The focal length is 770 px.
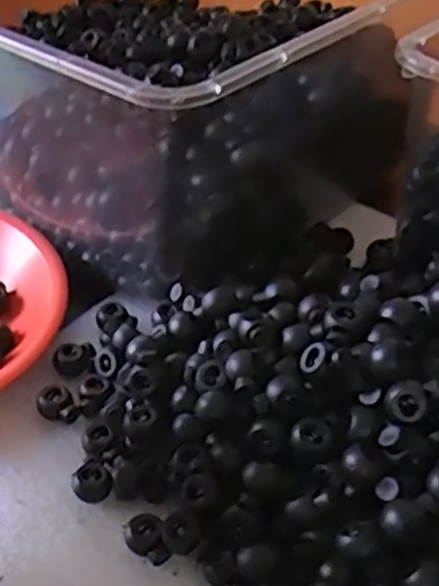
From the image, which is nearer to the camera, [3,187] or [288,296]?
[288,296]

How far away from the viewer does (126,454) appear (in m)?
0.349

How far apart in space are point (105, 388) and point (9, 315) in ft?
0.312

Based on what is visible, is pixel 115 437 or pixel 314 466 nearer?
pixel 314 466

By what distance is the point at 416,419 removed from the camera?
313 mm

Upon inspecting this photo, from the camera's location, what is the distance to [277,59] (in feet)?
1.163

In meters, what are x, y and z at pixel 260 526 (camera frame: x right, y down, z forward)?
(0.016, 0.094, 0.308)

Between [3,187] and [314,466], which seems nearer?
[314,466]

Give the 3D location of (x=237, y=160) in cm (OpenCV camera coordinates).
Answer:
(0.8, -6.7, 40.6)

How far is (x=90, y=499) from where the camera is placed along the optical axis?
1.108 feet

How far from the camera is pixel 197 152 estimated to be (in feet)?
1.380

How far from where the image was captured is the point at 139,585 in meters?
0.311

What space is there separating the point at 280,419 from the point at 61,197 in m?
0.194

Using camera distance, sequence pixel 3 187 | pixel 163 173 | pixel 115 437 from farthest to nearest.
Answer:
pixel 3 187 > pixel 163 173 > pixel 115 437

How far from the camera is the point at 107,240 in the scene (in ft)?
1.421

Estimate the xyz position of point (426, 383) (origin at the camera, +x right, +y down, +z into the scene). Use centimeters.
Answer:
(8.3, 3.7, 31.8)

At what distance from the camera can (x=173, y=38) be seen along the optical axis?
18.68 inches

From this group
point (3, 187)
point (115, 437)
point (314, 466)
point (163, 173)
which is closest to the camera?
point (314, 466)

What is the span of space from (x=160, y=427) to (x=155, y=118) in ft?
0.591

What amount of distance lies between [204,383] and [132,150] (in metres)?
0.149

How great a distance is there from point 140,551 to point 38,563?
0.145 ft

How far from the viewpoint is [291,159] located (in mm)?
439

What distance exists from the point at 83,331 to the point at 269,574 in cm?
17.7
